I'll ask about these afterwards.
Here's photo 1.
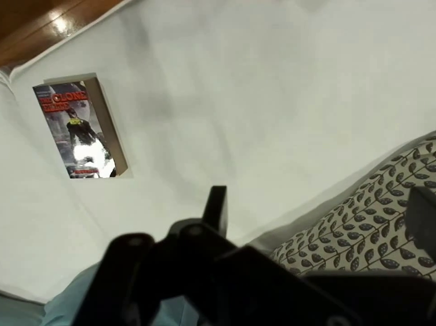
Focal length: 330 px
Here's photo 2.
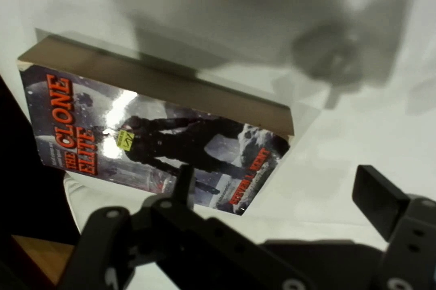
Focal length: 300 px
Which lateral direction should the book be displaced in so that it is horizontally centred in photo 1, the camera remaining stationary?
right
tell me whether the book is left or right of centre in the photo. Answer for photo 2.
left
